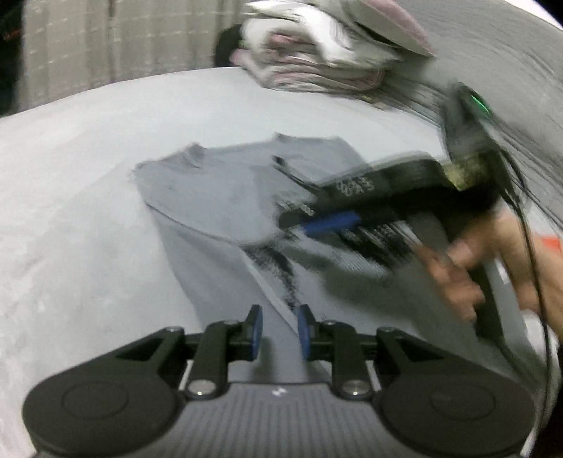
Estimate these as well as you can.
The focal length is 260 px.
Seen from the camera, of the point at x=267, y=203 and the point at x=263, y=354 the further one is the point at x=267, y=203.
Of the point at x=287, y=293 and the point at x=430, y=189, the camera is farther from the point at x=287, y=293.
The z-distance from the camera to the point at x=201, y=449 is 0.038 m.
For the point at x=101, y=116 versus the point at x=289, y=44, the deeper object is the point at x=289, y=44.
